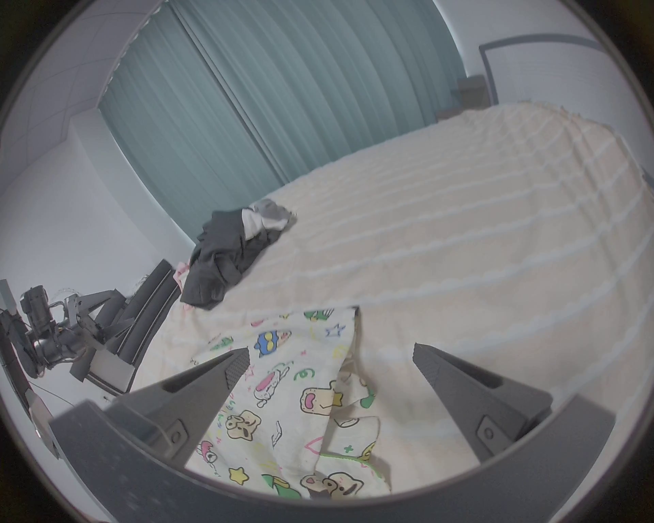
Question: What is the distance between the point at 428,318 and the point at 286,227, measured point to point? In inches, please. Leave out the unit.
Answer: 20.3

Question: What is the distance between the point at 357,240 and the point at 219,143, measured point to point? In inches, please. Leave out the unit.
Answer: 65.5

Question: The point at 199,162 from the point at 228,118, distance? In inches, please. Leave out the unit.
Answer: 21.5

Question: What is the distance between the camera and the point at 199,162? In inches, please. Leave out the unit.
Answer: 52.8

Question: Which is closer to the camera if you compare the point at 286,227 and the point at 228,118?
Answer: point at 286,227

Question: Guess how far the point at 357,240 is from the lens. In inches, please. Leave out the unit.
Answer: 13.7

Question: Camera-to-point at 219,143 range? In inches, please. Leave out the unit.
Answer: 48.2

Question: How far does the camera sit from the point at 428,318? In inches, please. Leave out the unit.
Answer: 7.0

